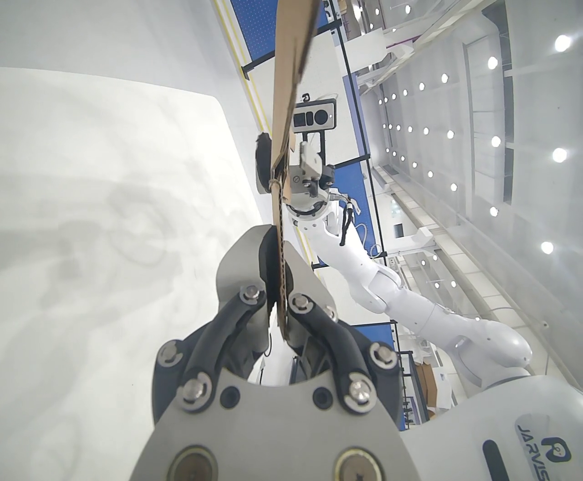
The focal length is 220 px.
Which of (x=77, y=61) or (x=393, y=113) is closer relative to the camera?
(x=77, y=61)

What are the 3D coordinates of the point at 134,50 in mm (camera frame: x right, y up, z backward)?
(-762, 1021, -1059)

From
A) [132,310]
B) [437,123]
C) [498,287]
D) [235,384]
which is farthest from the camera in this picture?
[437,123]

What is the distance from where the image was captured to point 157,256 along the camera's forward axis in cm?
29.8

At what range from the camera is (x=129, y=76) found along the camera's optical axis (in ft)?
3.332

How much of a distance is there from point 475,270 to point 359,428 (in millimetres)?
6122

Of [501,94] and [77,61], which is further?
[501,94]

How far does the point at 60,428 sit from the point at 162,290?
16.7 cm

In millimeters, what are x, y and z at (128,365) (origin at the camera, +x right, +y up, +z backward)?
(-167, -134, -232)

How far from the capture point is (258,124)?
2.663 metres

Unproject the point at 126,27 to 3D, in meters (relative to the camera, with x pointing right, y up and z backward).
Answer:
(-0.800, 1.139, -1.026)

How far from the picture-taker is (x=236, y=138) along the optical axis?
203.1 centimetres

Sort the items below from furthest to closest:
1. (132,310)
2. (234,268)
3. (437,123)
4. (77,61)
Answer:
(437,123)
(77,61)
(132,310)
(234,268)

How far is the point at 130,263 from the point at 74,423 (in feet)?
0.530

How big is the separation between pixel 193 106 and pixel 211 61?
78.35 inches

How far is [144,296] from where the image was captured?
0.268 metres

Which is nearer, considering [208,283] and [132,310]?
[132,310]

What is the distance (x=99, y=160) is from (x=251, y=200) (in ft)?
1.328

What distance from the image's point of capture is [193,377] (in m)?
0.060

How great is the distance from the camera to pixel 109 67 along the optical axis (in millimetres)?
919

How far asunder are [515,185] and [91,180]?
5.364m

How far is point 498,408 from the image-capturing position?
0.973 ft

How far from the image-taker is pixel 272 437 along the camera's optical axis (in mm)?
49
